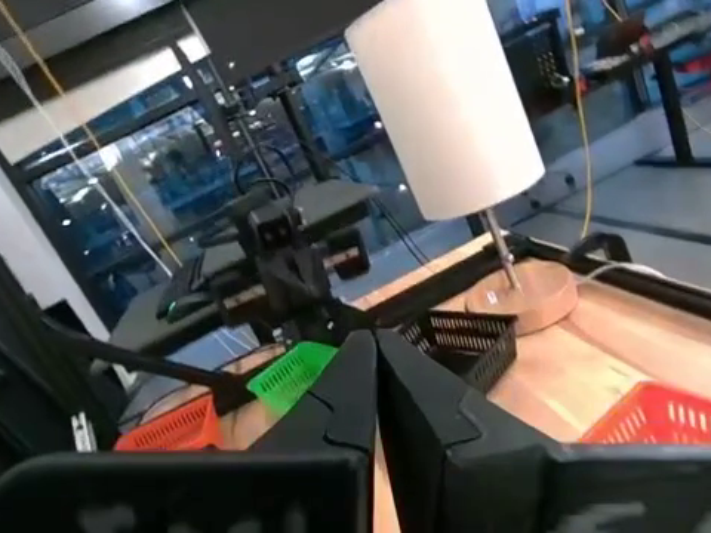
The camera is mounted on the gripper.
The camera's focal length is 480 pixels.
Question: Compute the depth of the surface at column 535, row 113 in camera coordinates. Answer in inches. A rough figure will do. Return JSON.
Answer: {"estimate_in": 95}

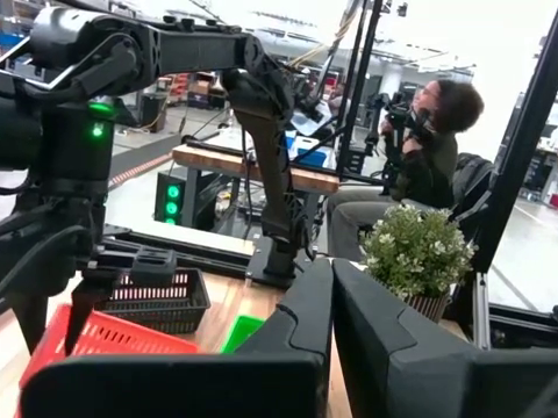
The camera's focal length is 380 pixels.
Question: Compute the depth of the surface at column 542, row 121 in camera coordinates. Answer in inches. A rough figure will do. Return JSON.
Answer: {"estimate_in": 23}

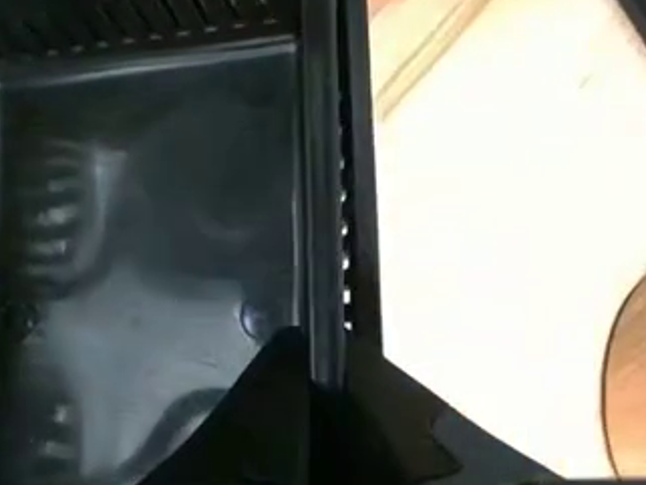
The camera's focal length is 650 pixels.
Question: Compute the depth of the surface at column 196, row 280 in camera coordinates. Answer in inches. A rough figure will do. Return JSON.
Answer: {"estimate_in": 6}

